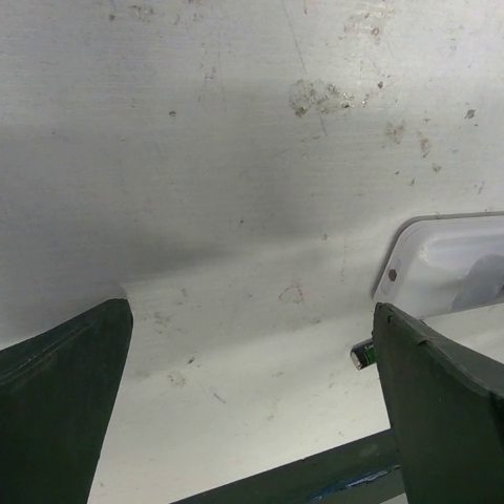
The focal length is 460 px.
If the gripper moves 1 cm in the direction it points, is it still short of the green battery at column 362, row 351, or not? Format: JSON
=> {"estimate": true}
To center the gripper on the green battery at column 362, row 351, go left or right? Format: JSON
=> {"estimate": "right"}
